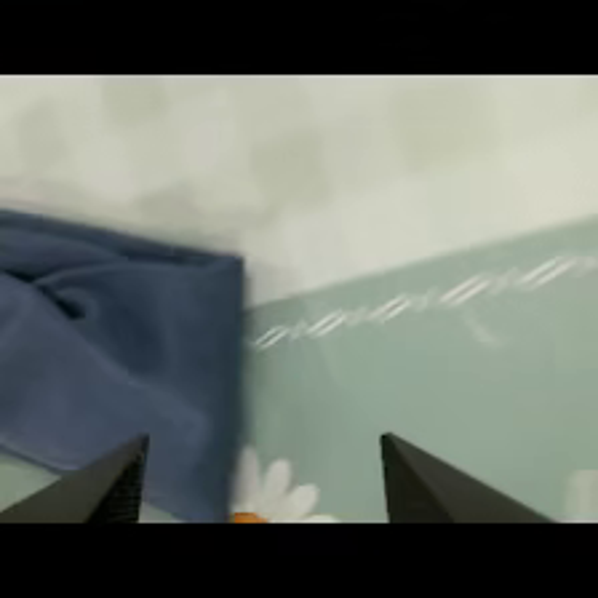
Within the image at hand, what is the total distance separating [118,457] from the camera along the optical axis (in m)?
0.172

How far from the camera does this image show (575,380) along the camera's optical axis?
0.268 m

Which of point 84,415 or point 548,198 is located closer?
point 548,198

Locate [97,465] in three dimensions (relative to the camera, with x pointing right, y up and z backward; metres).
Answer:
(-0.044, -0.036, -0.165)

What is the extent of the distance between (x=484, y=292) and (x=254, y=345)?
0.128 meters

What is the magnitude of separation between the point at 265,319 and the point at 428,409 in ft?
0.329

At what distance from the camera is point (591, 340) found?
10.34 inches

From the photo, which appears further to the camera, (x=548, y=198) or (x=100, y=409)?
(x=100, y=409)

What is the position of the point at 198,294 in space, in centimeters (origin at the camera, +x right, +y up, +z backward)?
(-3.4, 2.1, -34.4)

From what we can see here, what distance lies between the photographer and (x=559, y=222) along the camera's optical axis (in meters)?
0.264

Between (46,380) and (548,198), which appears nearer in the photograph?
(548,198)

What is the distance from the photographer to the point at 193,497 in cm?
37.0

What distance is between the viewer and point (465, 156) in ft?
0.919

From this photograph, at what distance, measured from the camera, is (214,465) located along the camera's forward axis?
1.197ft

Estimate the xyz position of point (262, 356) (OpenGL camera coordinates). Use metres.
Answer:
(0.002, -0.014, -0.347)

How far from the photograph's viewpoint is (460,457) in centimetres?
29.9

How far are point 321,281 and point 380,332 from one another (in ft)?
0.134

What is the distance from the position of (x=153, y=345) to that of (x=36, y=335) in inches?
3.51

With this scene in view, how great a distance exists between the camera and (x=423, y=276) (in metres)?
0.295

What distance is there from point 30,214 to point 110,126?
0.283 feet

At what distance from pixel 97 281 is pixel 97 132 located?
9.3cm
